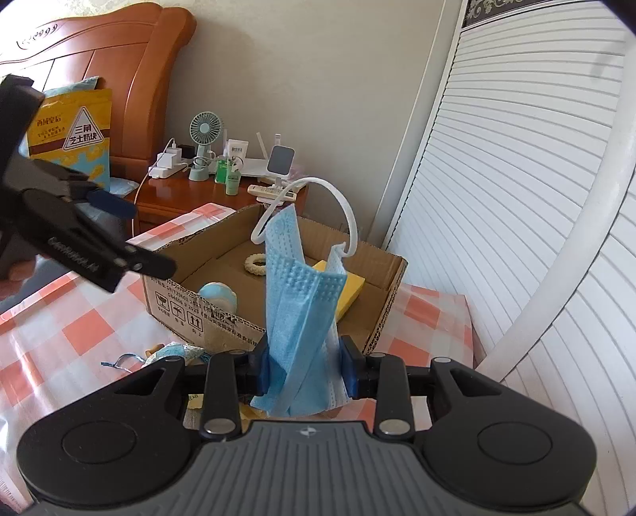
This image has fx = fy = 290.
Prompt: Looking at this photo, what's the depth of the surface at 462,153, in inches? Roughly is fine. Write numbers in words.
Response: Twenty-four inches.

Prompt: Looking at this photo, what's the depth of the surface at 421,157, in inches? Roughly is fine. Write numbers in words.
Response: Thirty-four inches.

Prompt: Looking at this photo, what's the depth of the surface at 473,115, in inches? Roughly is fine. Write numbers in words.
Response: Twenty-two inches.

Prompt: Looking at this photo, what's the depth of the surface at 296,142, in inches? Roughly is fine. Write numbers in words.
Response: Thirty-seven inches.

